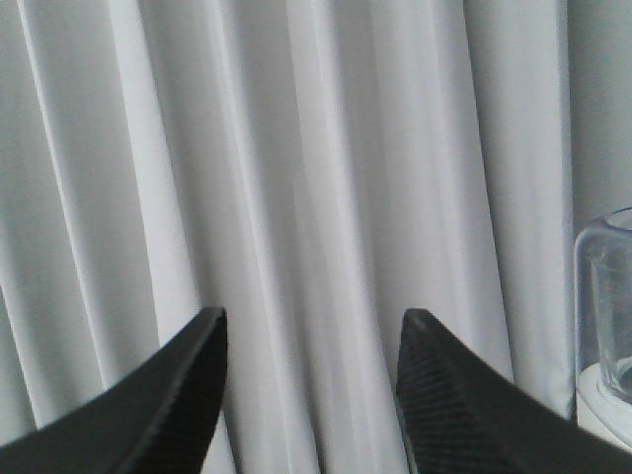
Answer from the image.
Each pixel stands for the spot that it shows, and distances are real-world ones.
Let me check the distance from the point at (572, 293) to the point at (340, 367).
33 cm
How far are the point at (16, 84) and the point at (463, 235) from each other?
63 cm
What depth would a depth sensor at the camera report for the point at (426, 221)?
66 cm
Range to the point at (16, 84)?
67 cm
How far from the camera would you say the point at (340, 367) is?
72 cm
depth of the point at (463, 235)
62 cm
